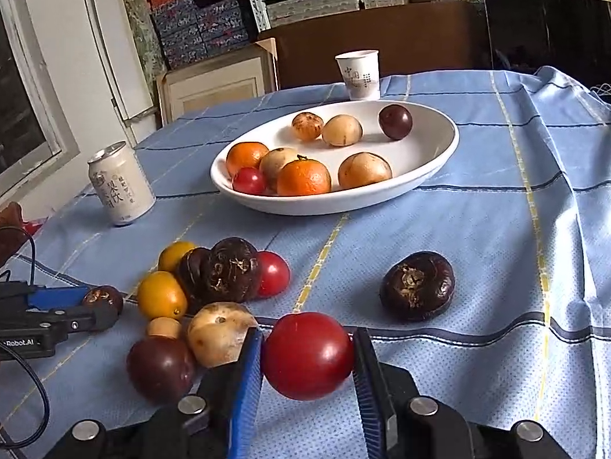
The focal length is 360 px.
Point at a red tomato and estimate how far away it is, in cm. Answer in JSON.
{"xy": [307, 356], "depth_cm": 10.6}
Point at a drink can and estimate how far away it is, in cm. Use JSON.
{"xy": [114, 170], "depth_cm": 35.4}
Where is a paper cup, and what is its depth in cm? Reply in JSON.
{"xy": [359, 70], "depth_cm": 52.5}
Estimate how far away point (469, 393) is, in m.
0.148
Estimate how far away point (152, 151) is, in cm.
61.6
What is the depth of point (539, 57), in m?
0.921
